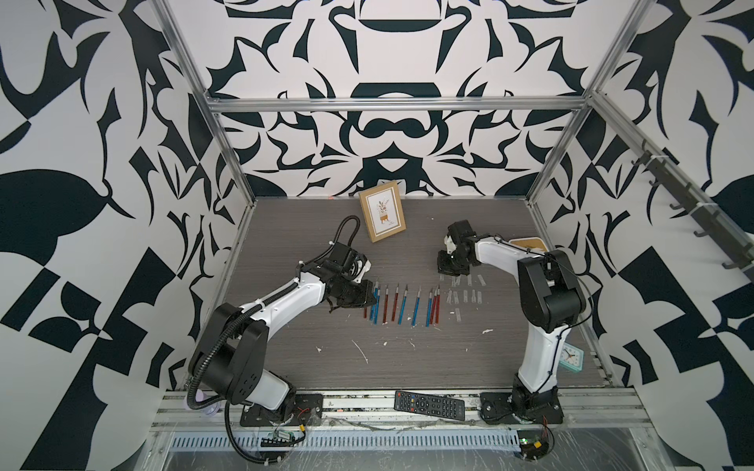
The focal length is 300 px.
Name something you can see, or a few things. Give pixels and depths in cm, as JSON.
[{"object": "red knife capped", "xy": [393, 313], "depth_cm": 91.9}, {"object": "black remote control", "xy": [408, 401], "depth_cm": 76.1}, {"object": "wooden picture frame", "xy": [381, 207], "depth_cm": 106.2}]
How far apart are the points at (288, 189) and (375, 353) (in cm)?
74.9
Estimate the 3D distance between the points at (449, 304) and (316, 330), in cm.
41.7
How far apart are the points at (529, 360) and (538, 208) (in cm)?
81.6
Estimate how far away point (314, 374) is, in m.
0.817
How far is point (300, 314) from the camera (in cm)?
57.8
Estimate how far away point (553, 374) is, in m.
0.632
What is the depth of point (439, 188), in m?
1.246
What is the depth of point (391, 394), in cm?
78.8
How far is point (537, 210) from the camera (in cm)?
126.5
